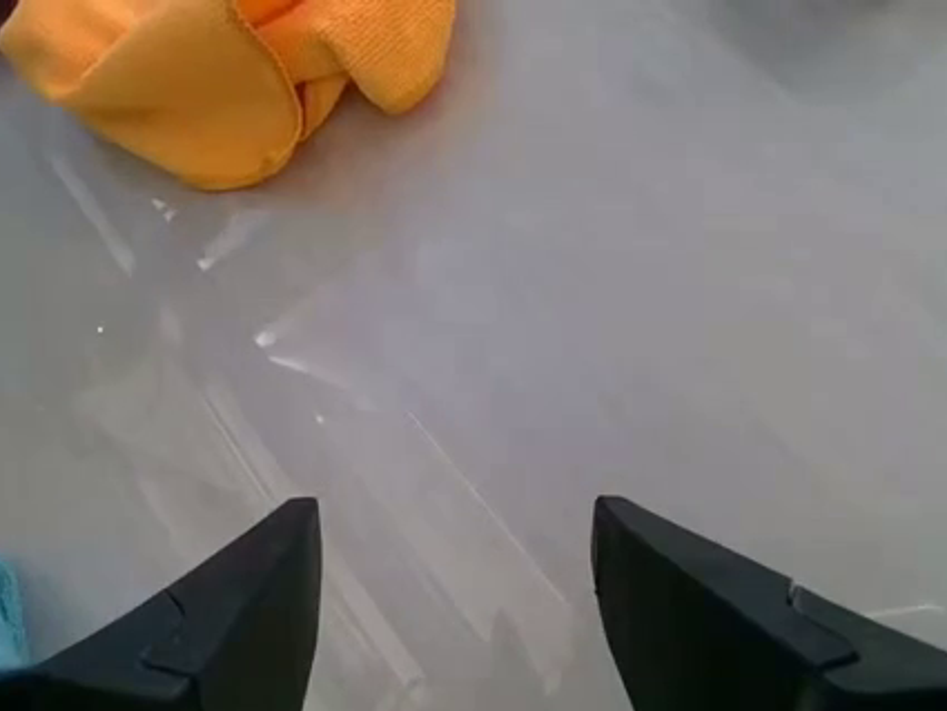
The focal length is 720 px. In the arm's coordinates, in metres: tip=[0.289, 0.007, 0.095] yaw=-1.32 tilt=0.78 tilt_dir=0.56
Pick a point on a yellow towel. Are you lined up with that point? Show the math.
Yellow towel: at (201, 79)
Spot straight below the gripper: (544, 604)
Gap right in the image ≈ -0.104 m
Gap up in the image ≈ 0.181 m
Image right, in the arm's axes = (cos(yaw), sin(yaw)) = (cos(-1.32), sin(-1.32)) = (0.248, -0.969)
Image up, in the arm's axes = (-sin(yaw), cos(yaw)) = (0.969, 0.248)
Move = gap right · image right + gap up · image up = -0.104 · (0.248, -0.969) + 0.181 · (0.969, 0.248) = (0.150, 0.146) m
Target = tip + move = (0.289, 0.007) + (0.150, 0.146) = (0.439, 0.153) m
Length of the move = √(0.150² + 0.146²) = 0.209 m
Lined up (within 0.02 m)? 0.209 ≥ 0.02, so no
